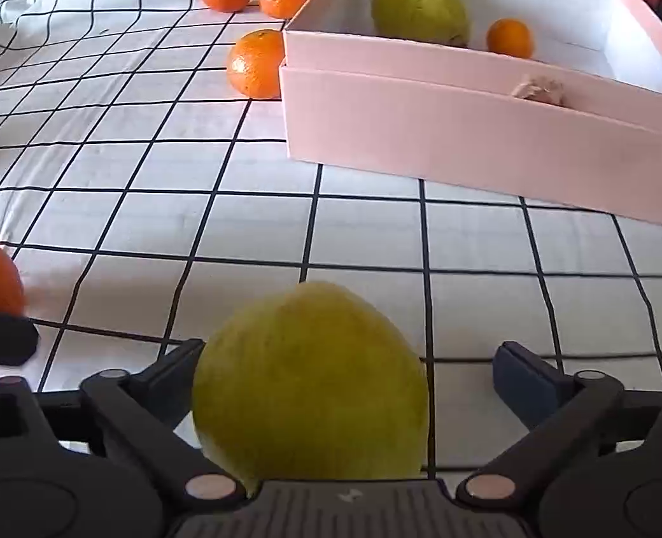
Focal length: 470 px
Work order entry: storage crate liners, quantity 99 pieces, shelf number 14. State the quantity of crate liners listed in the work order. The work order lists 99 pieces.
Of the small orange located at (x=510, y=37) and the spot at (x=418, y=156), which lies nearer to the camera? spot at (x=418, y=156)
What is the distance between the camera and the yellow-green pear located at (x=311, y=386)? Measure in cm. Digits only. 9
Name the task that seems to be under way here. Picking up fruit, perhaps to box it
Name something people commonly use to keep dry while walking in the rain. An umbrella
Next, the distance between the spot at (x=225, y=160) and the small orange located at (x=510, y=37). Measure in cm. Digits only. 19
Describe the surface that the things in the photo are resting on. White cloth with a black grid pattern
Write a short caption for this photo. Gripper over fruit near a pink box
